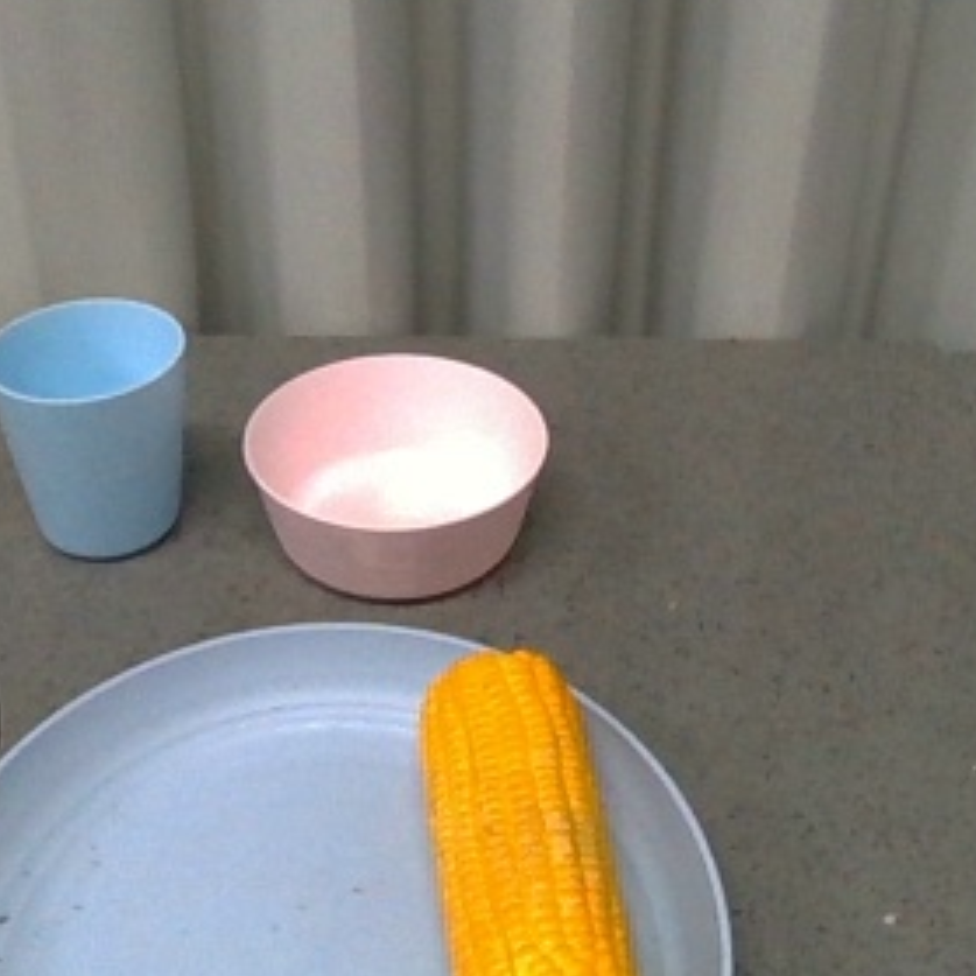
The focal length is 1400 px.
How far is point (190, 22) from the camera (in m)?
0.662
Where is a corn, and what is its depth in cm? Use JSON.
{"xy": [522, 844], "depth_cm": 36.5}
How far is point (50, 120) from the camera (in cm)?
64.7
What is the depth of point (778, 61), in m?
0.640
